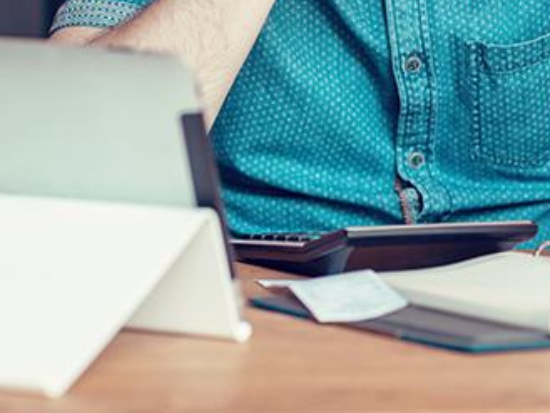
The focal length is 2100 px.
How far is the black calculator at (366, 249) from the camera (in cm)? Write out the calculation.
Edge pixels: (235, 259), (534, 238)
Real size ≈ 22.1 cm
Size in the image = √((534 - 235)² + (259 - 238)²) = 300 px
Distance from the camera = focal length × real size / size in the image = 2100 × 22.1 / 300 = 154.7 cm
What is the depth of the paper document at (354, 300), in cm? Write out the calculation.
Edge pixels: (286, 284), (408, 302)
Real size ≈ 8.4 cm
Size in the image = √((408 - 286)² + (302 - 284)²) = 123 px
Distance from the camera = focal length × real size / size in the image = 2100 × 8.4 / 123 = 143.4 cm
